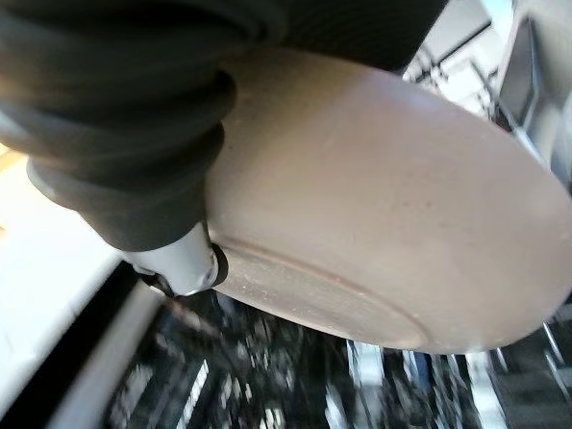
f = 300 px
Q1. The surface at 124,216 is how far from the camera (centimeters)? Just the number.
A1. 7.6

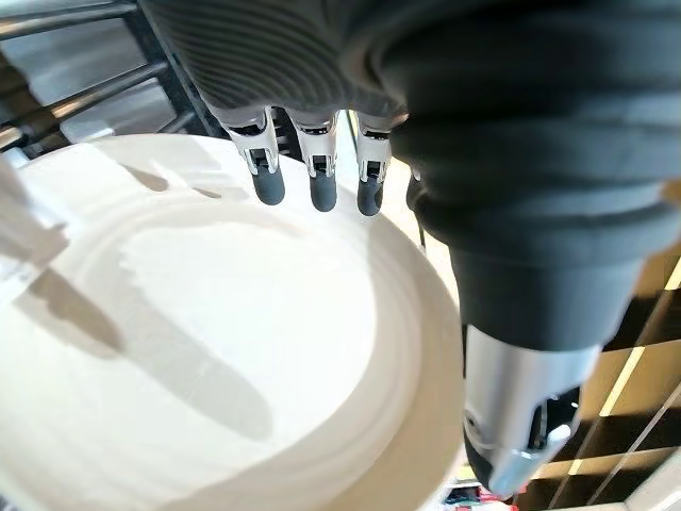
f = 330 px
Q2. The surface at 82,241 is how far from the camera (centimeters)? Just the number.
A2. 15.2

